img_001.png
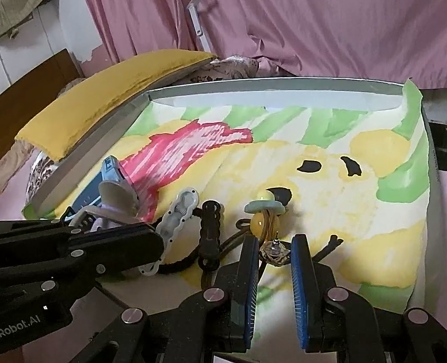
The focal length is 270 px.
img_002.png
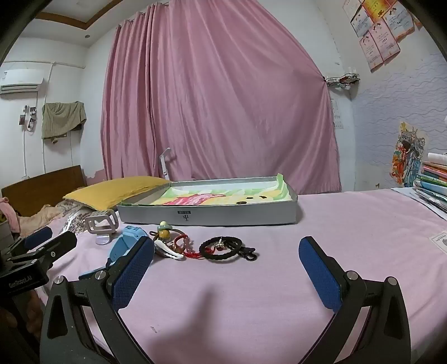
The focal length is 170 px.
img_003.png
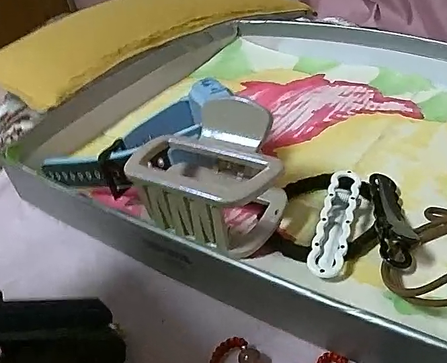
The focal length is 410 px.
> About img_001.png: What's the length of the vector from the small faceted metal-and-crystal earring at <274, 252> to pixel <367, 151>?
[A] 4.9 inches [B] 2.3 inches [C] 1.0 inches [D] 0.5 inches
[A] 4.9 inches
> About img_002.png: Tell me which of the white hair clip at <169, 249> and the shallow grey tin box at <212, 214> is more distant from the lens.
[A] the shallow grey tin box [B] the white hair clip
[A] the shallow grey tin box
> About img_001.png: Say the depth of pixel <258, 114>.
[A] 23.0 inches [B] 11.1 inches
[B] 11.1 inches
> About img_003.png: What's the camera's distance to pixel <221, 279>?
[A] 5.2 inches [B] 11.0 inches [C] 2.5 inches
[A] 5.2 inches
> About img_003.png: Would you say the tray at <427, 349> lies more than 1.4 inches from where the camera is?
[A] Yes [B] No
[A] Yes
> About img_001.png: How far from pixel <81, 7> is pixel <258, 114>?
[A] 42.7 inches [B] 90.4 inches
[B] 90.4 inches
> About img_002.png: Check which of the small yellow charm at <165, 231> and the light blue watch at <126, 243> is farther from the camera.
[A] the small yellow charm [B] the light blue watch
[A] the small yellow charm
